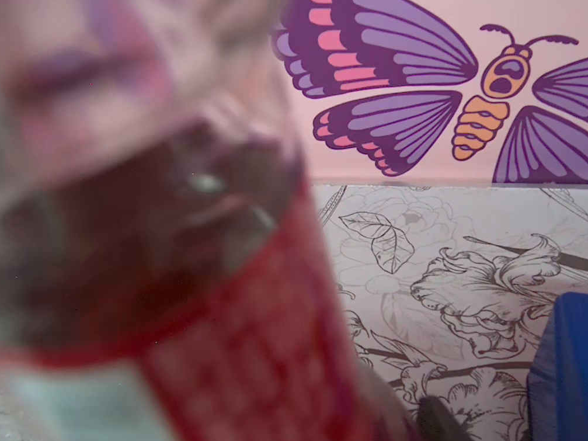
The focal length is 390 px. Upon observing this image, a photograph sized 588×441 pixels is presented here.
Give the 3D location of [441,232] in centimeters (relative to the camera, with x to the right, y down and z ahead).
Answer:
(10.6, 0.7, 28.2)

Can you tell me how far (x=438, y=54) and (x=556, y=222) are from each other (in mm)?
138

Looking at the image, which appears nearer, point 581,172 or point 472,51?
point 472,51

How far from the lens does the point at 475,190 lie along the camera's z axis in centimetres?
30.5

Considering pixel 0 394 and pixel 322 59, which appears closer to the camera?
pixel 0 394

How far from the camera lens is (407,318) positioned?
23.9 centimetres

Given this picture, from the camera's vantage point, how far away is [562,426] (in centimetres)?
14.3

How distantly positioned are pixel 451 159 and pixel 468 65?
77 millimetres

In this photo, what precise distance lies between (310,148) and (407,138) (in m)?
0.088

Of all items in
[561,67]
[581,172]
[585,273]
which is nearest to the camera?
[585,273]

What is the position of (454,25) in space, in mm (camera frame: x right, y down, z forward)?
(114, -129, 272)

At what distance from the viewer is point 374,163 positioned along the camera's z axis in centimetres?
35.8

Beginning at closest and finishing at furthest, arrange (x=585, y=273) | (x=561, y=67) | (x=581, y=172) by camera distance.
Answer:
(x=585, y=273) < (x=561, y=67) < (x=581, y=172)

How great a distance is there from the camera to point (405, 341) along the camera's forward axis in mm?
228

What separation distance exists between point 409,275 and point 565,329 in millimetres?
115

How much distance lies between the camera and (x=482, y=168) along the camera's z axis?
1.086 feet

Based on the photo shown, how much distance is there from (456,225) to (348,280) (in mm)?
90

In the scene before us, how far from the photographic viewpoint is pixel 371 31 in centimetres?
28.9

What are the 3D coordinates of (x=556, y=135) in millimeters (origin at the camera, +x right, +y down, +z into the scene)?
(201, -61, 298)

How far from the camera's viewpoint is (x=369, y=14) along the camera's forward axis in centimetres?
28.2

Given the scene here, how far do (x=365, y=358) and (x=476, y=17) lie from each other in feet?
0.735

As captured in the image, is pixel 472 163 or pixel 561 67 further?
pixel 472 163

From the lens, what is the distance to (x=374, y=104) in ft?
1.059
